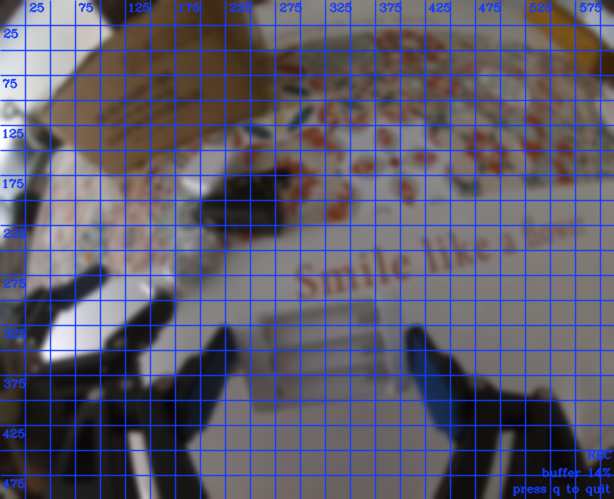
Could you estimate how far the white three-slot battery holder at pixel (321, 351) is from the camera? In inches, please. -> 4.2 inches
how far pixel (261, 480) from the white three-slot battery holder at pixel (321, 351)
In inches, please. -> 5.6 inches
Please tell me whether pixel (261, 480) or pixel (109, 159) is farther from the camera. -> pixel (109, 159)
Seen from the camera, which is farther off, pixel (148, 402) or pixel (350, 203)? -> pixel (350, 203)
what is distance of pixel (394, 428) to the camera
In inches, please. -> 5.4 inches
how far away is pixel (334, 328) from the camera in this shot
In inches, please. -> 4.2 inches
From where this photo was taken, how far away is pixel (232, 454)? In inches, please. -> 6.0 inches
